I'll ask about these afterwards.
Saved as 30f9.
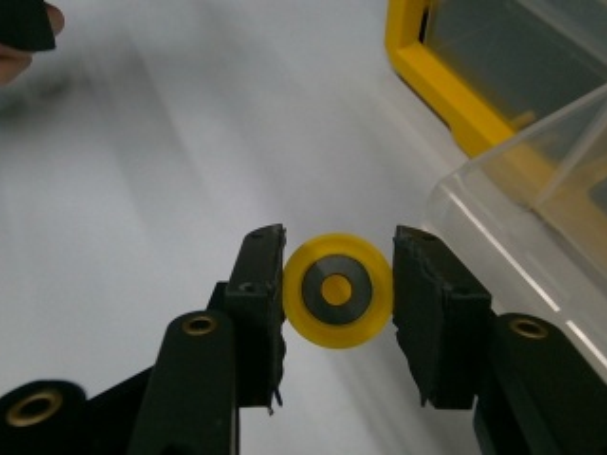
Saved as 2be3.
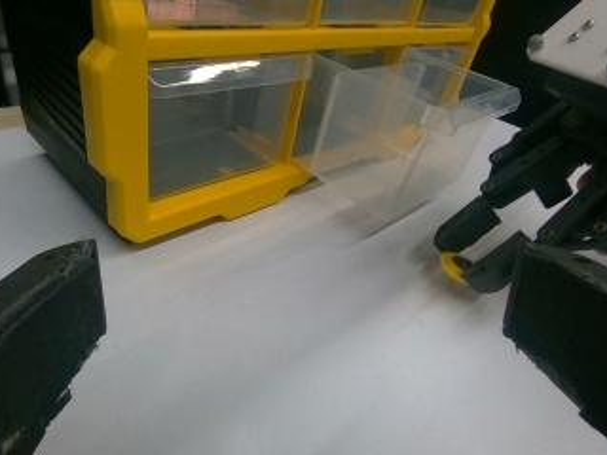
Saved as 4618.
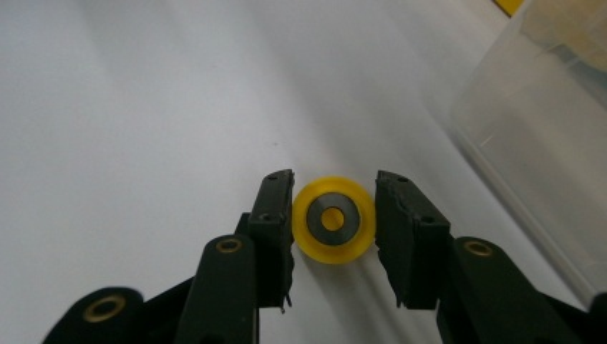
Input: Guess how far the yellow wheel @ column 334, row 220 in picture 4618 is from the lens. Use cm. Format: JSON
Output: {"value_cm": 9.1}
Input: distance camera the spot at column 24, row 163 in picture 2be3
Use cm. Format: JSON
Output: {"value_cm": 28.2}
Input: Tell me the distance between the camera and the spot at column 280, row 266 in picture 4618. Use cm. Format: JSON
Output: {"value_cm": 6.9}
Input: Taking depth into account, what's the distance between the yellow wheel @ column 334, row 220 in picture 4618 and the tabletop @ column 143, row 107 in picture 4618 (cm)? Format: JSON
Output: {"value_cm": 10.9}
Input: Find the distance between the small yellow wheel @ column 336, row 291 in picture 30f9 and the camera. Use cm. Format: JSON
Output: {"value_cm": 9.1}
